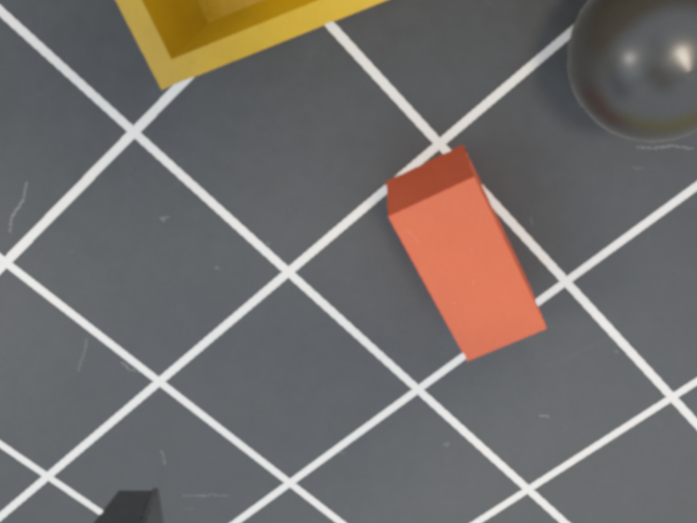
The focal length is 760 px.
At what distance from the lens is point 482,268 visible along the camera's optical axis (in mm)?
193

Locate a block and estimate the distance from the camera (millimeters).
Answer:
(462, 253), 191 millimeters

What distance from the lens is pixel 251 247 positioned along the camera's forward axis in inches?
8.59

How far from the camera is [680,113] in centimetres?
15.9

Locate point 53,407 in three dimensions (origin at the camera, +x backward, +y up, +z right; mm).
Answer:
(-246, -46, -94)

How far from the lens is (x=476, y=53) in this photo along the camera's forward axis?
191mm

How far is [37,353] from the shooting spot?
0.236 m

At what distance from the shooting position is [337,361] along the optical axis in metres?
0.236

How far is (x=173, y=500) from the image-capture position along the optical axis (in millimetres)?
264

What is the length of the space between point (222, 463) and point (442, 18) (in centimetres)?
15.8

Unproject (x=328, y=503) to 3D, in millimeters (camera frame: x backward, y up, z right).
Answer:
(-263, -83, -7)

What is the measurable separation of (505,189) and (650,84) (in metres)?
0.058

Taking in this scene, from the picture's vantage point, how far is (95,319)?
230 millimetres
